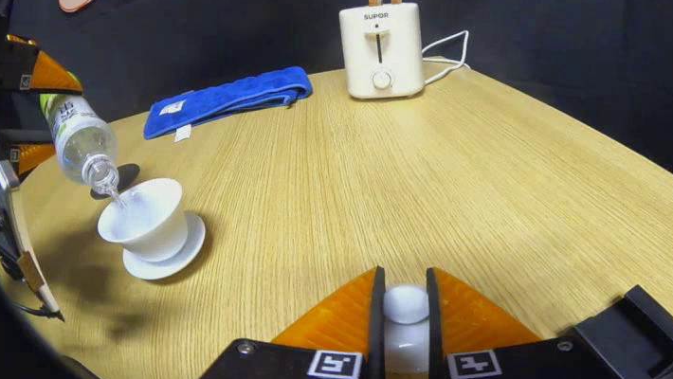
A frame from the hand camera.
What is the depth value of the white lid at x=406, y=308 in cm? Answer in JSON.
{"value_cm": 11.8}
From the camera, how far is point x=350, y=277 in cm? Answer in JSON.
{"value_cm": 18.5}
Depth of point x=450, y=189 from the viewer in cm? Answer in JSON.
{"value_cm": 24.1}
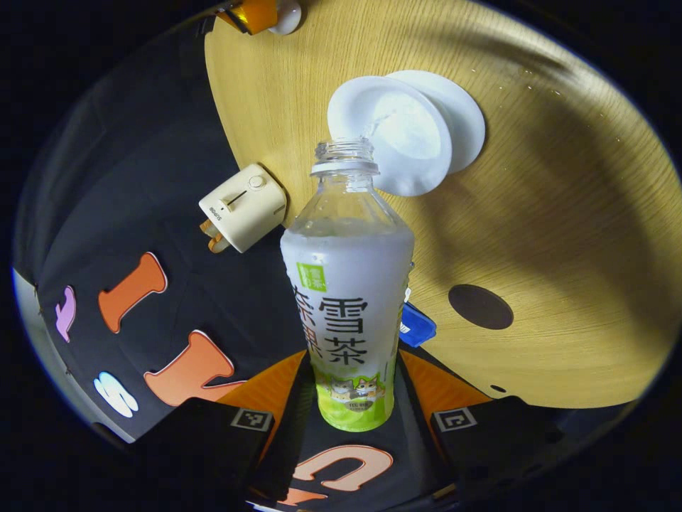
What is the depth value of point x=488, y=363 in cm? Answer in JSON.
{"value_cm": 27.9}
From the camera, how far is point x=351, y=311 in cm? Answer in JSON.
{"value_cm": 8.7}
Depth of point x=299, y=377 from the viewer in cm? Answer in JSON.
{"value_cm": 10.8}
